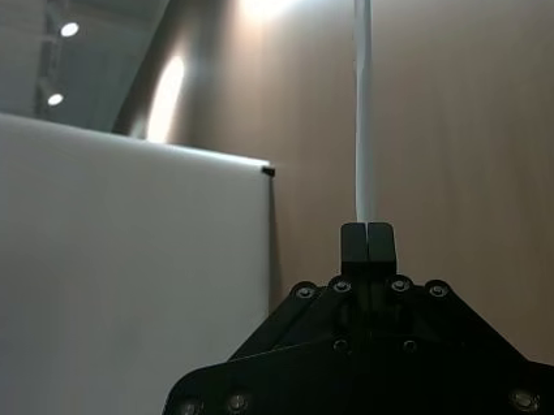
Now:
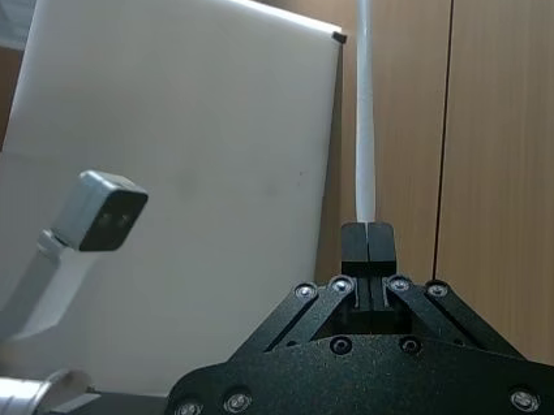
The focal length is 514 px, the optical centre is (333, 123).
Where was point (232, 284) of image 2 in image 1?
out of view
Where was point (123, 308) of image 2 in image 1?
out of view
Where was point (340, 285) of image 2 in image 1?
on the gripper
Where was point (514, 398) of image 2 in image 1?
on the gripper
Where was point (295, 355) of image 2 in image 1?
on the gripper
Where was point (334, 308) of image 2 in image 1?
on the gripper
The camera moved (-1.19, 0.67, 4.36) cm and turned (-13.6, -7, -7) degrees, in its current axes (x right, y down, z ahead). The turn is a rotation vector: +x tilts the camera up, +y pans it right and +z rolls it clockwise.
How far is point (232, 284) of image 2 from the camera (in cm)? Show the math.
In image 1: out of view, so can't triangulate
Estimated depth ~ 87.0 cm
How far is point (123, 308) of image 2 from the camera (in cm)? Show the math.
In image 1: out of view, so can't triangulate
Estimated depth ~ 79.2 cm
